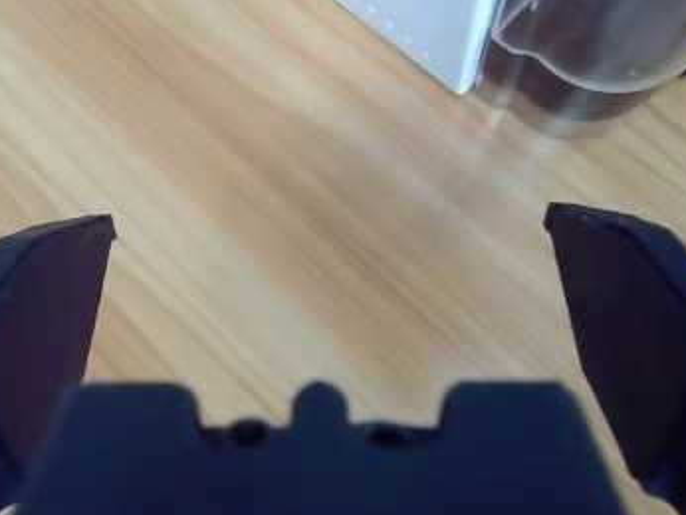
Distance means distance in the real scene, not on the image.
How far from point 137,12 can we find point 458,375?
10.24 inches

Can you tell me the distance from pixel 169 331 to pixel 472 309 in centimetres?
15.4

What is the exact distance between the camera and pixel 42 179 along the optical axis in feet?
1.045

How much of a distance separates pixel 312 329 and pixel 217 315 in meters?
0.050

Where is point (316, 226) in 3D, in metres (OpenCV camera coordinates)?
(-0.014, -0.016, 0.300)

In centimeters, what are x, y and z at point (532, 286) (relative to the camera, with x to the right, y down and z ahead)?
(9.0, 1.4, 28.6)

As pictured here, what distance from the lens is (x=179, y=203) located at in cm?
30.9

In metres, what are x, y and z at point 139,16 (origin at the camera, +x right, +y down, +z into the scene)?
(-0.113, -0.135, 0.322)

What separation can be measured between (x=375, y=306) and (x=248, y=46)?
0.154 metres

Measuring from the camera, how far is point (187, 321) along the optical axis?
0.302m

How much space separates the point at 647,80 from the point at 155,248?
0.236 meters

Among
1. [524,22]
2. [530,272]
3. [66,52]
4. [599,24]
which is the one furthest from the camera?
[66,52]

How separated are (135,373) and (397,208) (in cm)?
16.0

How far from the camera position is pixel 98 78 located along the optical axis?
0.321 m

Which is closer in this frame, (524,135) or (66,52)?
(524,135)

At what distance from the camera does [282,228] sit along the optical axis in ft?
0.990

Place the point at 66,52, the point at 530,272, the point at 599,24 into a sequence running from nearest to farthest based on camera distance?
the point at 599,24 < the point at 530,272 < the point at 66,52

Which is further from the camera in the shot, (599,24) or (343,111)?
(343,111)

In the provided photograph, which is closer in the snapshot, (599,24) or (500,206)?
(599,24)

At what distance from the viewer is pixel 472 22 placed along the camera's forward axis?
0.223 meters

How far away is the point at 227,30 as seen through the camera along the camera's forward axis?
31.5 centimetres

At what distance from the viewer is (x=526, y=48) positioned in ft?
0.717

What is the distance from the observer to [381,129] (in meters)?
0.301
